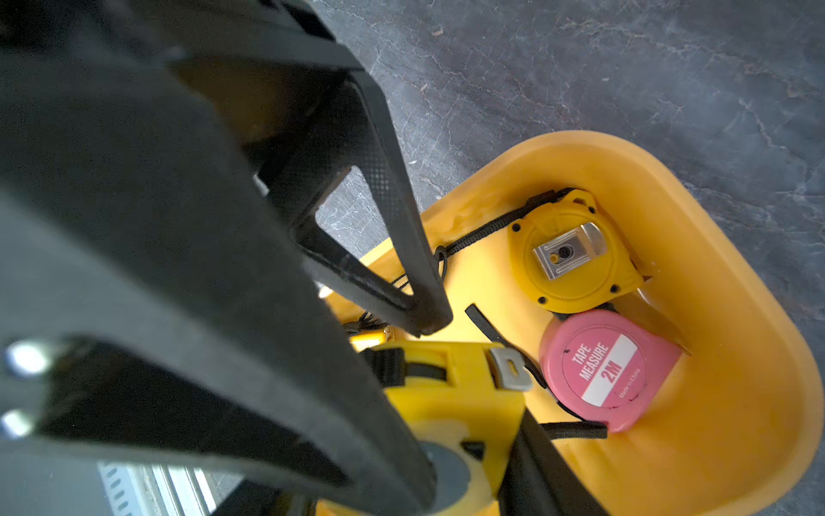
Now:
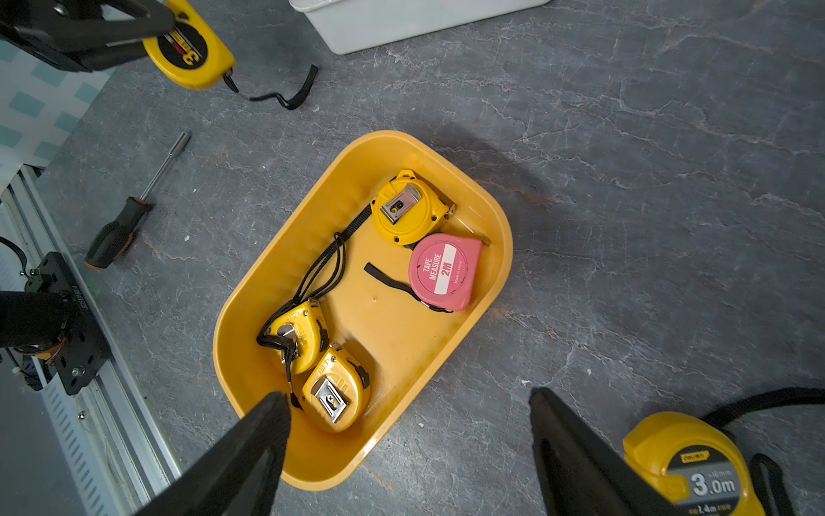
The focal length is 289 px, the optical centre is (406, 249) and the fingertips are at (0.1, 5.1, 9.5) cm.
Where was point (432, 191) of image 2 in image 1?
[621, 243]
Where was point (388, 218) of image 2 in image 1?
[542, 268]
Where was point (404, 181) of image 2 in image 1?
[579, 213]
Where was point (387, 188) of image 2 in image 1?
[548, 216]
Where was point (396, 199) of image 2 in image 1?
[563, 242]
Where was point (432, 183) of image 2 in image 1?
[620, 228]
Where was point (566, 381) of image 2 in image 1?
out of view
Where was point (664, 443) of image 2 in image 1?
out of view
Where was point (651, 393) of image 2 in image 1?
out of view
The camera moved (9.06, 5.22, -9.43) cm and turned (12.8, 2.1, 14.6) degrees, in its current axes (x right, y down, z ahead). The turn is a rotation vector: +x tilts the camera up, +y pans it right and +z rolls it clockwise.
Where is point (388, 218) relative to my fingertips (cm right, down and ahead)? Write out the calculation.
In image 1: (542, 268)
Lens distortion: small
Without the rotation = (542, 268) rotated by (-12.8, -2.1, -14.6) degrees = (541, 299)
Parallax in x = 541 − 388 = 153 px
Pixels from centre = 541 − 406 = 135 px
Depth = (focal length × move right − pixels from centre × move ahead) / parallax = (289 × 9.06 − 135 × (-9.43)) / 153 = (2618.34 − (-1273.05)) / 153 = 3891.39 / 153 = 25.4 cm
Right of the camera ≈ -1.6 cm
Down from the camera ≈ -2.5 cm
From the fingertips = (right, down, depth) − fingertips = (-1.6, -2.5, 25.4) − (0.1, 5.1, 9.5) = (-1.7, -7.6, 15.9) cm
Between the fingers? no
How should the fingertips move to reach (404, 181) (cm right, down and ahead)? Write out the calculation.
In image 1: (579, 213)
Lens distortion: small
Without the rotation = (579, 213) rotated by (-12.8, -2.1, -14.6) degrees = (556, 238)
Parallax in x = 556 − 404 = 152 px
Pixels from centre = 556 − 406 = 150 px
Depth = (focal length × move right − pixels from centre × move ahead) / parallax = (289 × 9.06 − 150 × (-9.43)) / 152 = (2618.34 − (-1414.5)) / 152 = 4032.84 / 152 = 26.5 cm
Right of the camera ≈ -0.2 cm
Down from the camera ≈ -5.8 cm
From the fingertips = (right, down, depth) − fingertips = (-0.2, -5.8, 26.5) − (0.1, 5.1, 9.5) = (-0.3, -10.9, 17.0) cm
Between the fingers? no
